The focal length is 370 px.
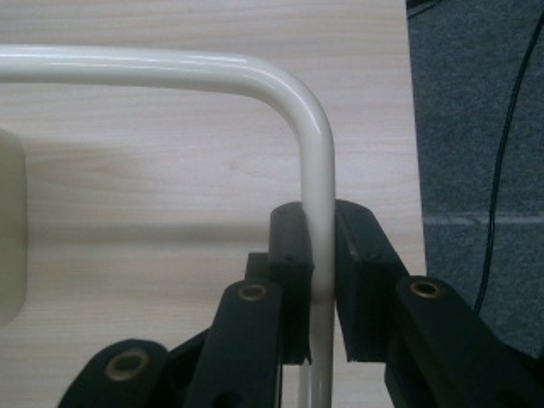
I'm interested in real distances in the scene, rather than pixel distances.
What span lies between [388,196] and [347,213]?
170 millimetres

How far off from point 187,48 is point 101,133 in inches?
3.42

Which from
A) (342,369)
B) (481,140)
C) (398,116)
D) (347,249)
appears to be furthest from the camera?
(481,140)

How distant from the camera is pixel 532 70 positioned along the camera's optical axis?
0.882m

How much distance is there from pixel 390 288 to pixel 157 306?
20.5cm

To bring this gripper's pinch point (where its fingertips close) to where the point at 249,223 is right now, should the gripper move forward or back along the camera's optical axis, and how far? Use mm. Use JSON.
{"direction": "forward", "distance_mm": 136}

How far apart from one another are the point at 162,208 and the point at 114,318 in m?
0.079

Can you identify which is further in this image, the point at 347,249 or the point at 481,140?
the point at 481,140

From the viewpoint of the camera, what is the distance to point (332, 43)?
0.856 ft

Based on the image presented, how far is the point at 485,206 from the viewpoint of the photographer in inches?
33.40

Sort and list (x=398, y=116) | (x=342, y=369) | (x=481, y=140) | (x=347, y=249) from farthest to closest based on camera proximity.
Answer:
1. (x=481, y=140)
2. (x=398, y=116)
3. (x=342, y=369)
4. (x=347, y=249)

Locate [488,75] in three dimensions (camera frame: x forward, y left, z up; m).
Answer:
(0.887, -0.534, 0.316)

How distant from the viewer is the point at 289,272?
67 mm

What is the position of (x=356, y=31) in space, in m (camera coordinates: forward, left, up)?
(0.261, -0.060, 0.123)

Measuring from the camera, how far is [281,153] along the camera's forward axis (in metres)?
0.253

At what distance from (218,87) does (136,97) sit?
0.205 metres

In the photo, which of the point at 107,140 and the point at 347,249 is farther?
the point at 107,140

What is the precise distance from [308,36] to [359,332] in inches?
9.34

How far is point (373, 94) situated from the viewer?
0.254 m

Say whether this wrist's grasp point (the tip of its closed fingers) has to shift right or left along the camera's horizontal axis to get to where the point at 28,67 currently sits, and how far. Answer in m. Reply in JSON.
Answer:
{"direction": "left", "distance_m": 0.069}

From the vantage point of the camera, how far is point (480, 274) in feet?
2.732

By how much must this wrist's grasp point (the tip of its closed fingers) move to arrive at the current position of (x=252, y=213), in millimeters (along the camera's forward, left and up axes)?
(137, 25, 0)

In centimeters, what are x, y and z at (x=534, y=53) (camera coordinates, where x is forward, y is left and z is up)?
(88.7, -65.0, 37.3)

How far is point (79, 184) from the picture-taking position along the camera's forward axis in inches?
10.27

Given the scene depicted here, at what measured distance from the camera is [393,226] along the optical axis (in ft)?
0.790

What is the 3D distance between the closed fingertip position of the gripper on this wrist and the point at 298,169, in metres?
0.142
